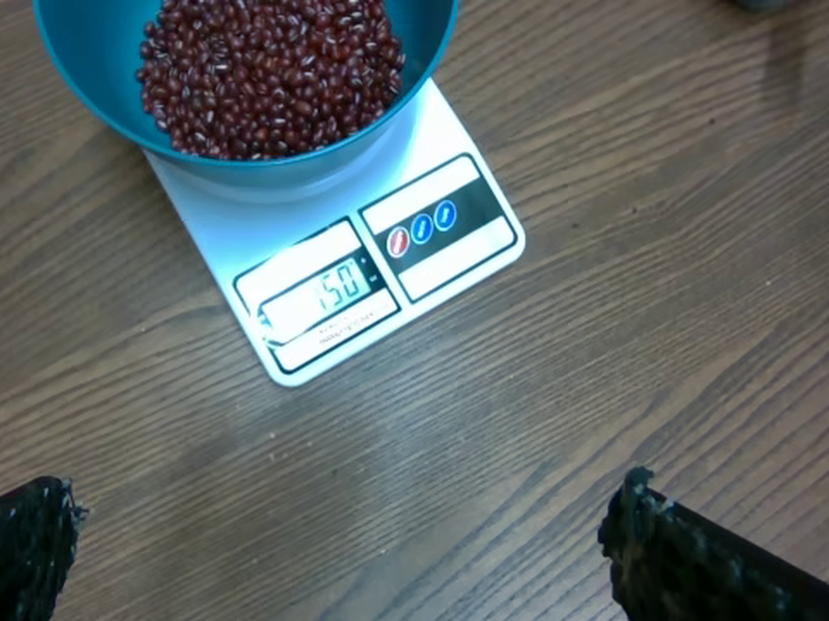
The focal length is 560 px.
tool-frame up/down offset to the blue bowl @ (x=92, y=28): 7.7 centimetres up
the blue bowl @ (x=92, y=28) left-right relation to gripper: Left
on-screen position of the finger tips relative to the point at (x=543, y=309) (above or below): Below
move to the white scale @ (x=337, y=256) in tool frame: 0.6 centimetres to the left, 2.9 centimetres down, 20.0 centimetres forward
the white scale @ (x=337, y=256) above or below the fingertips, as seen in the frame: Above
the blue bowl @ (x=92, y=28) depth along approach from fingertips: 20.5 centimetres
